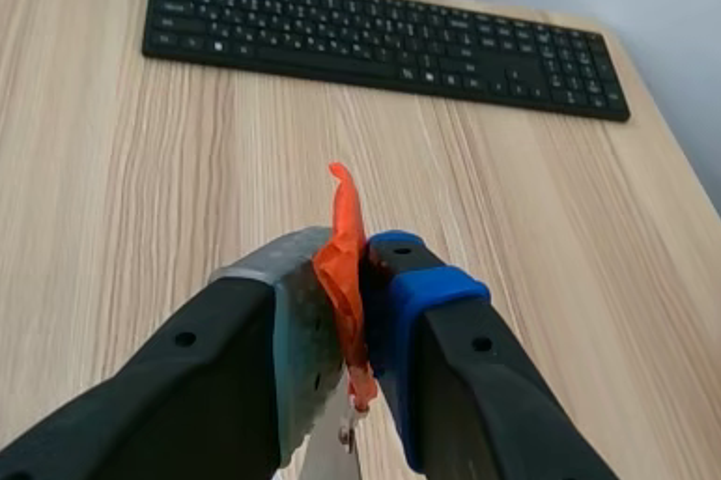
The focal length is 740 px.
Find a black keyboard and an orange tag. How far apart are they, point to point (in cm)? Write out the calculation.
Black keyboard: pixel (213, 15), depth ~ 57.2 cm
Orange tag: pixel (337, 262), depth ~ 11.5 cm
Offset in the image plane ~ 23.5 cm
Depth offset = 57.2 - 11.5 = 45.7 cm
Straight-line distance = sqrt(offset in the image plane**2 + depth offset**2) = sqrt(23.5**2 + 45.7**2) = 51.4 cm
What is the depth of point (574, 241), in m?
0.544
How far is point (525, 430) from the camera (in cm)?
7.3
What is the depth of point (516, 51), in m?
0.661
